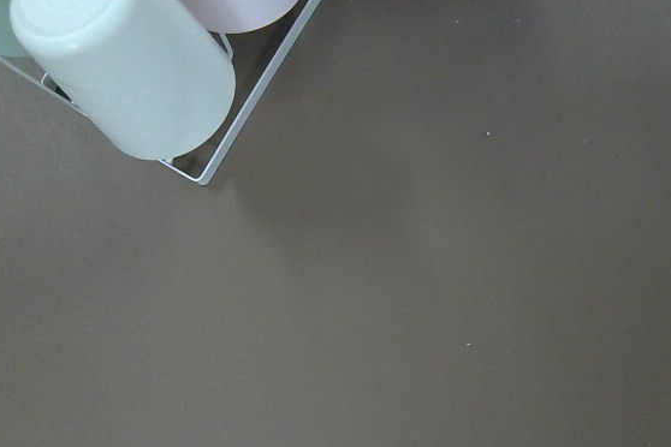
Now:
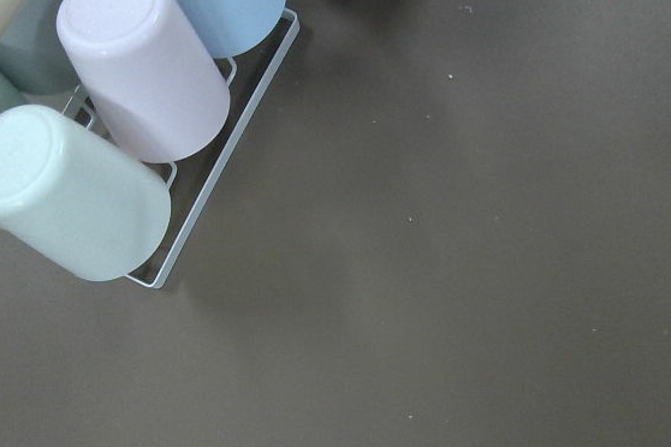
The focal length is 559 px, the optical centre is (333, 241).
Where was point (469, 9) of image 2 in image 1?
out of view
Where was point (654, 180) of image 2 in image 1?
out of view
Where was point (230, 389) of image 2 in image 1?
[274, 299]
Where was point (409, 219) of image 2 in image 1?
[486, 132]
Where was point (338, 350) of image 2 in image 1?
[395, 268]
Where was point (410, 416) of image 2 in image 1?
[467, 344]
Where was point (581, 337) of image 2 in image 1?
[663, 276]
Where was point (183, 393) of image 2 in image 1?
[224, 299]
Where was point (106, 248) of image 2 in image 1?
[164, 118]
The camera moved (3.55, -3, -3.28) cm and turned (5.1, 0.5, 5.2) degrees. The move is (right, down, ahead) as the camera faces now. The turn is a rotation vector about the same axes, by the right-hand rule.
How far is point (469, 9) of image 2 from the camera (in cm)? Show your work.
In image 1: out of view, so can't triangulate
Depth ≈ 41.9 cm
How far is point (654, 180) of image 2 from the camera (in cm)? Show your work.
In image 1: out of view, so can't triangulate
Depth ≈ 38.4 cm
